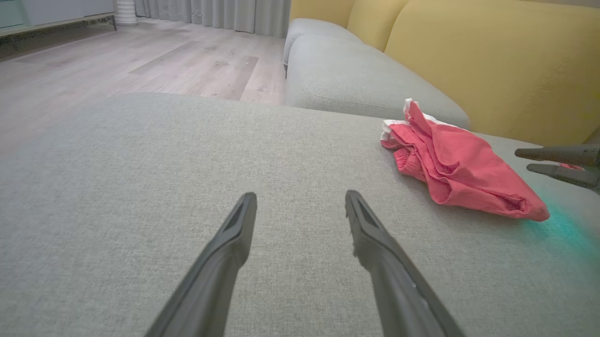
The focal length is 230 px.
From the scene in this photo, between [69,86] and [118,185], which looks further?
[69,86]

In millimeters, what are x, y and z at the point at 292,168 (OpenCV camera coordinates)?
(-9, -12, 268)

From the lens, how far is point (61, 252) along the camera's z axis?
0.162 m

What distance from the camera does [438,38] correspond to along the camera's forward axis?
979 millimetres

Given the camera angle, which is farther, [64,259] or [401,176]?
[401,176]

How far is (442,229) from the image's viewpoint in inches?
9.05

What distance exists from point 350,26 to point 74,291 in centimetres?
280.1

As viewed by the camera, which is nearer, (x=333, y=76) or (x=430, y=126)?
(x=430, y=126)

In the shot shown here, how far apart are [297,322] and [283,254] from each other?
0.163ft

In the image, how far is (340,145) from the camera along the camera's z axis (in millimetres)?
325

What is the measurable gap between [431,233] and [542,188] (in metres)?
0.254

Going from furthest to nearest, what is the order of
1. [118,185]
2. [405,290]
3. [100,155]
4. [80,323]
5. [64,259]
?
[100,155], [118,185], [64,259], [80,323], [405,290]

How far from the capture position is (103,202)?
0.656ft

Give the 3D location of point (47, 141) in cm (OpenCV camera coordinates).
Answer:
(-30.9, -4.6, 26.4)

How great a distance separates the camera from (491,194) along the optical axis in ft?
0.763

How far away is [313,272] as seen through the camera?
0.590 feet

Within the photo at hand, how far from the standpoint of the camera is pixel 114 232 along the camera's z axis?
180mm

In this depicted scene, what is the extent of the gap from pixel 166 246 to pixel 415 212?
0.237 meters

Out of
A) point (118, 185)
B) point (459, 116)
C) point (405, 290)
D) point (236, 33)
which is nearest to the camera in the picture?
point (405, 290)

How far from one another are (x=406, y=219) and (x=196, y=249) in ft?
0.646

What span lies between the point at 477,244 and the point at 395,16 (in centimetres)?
173.5

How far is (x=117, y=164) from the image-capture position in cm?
23.9

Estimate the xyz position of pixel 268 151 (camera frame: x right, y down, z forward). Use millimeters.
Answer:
(-39, -34, 287)
